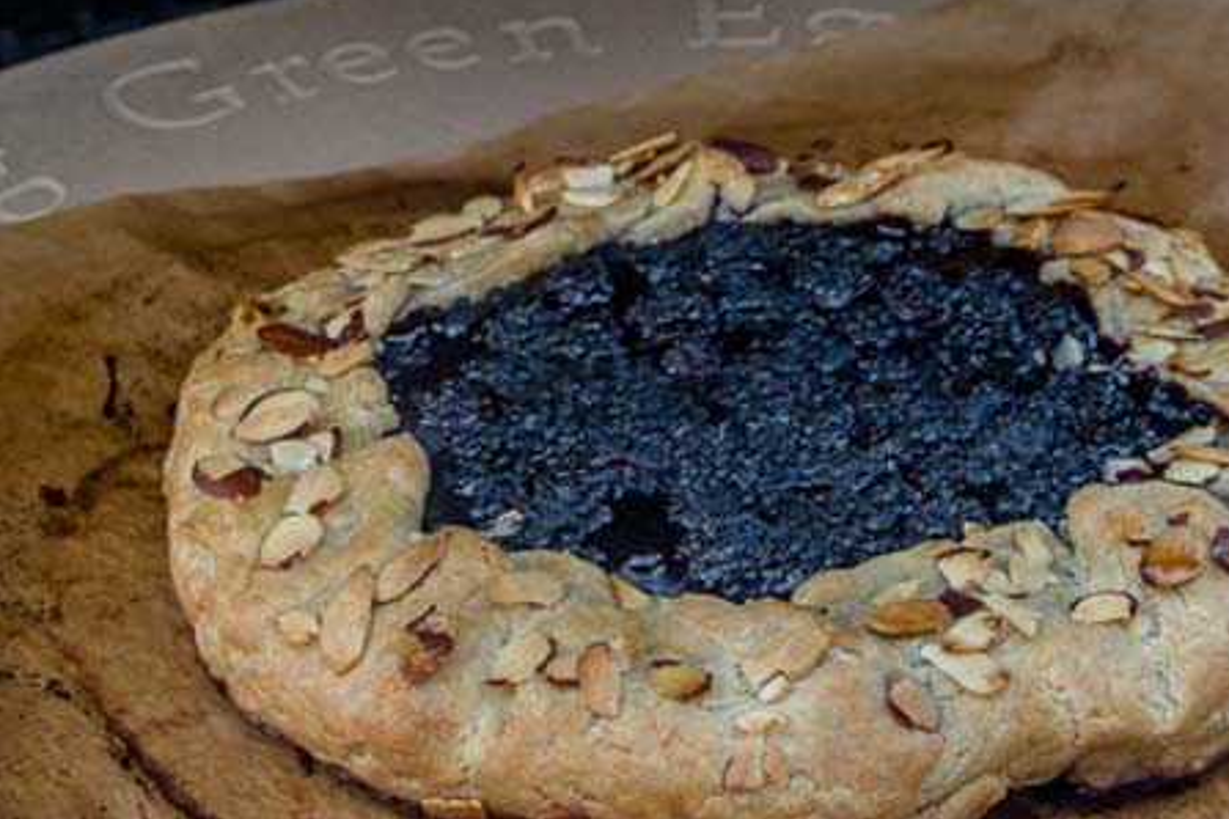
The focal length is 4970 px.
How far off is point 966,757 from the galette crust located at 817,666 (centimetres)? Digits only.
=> 3.2
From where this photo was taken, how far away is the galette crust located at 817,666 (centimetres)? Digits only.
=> 92.4
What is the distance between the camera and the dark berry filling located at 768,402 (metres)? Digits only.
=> 1.020
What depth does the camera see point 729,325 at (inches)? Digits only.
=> 41.2
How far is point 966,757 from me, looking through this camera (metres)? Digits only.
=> 0.921
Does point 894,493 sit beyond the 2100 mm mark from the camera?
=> no
